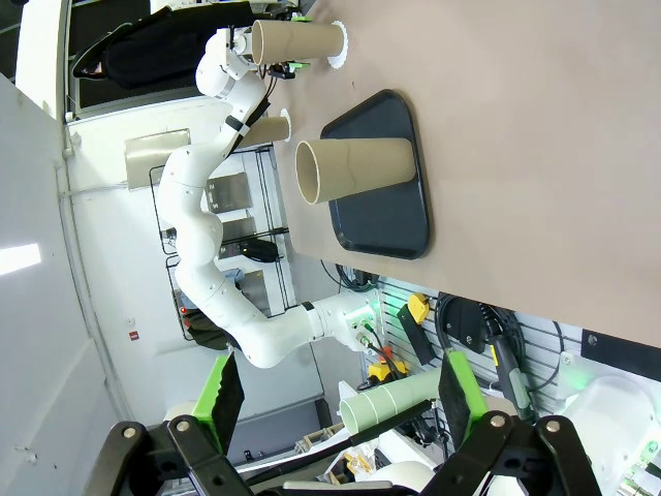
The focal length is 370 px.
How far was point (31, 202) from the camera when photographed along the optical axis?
2546 mm

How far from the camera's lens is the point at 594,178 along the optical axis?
27.6cm

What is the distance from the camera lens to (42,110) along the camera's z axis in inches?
111.66

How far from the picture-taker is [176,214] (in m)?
0.805

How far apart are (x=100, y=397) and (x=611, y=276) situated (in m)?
4.304

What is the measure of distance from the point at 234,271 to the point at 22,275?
2.410 m

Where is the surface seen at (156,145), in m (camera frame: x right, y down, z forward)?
(-2.053, -1.301, 3.896)

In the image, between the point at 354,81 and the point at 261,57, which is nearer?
the point at 261,57

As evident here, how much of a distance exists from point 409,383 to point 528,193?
54.6cm

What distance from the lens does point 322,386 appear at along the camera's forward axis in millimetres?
4547

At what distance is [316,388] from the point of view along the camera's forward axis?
185.02 inches

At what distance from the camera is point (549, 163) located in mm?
319

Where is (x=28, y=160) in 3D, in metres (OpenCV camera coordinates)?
(-2.756, -0.872, 2.504)

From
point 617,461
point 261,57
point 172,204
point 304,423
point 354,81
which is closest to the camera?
point 617,461

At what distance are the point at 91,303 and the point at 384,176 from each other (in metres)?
4.347

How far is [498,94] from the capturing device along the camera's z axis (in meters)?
0.353

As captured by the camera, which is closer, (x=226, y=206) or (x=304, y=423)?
(x=226, y=206)

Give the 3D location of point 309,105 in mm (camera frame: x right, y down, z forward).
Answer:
(-56, -355, 831)

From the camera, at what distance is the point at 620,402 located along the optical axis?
366mm

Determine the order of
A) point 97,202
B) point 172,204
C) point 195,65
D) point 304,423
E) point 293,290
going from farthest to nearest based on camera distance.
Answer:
point 304,423
point 293,290
point 97,202
point 195,65
point 172,204

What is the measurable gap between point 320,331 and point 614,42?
0.953m

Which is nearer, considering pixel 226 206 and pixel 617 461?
pixel 617 461

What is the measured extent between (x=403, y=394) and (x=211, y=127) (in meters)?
4.153
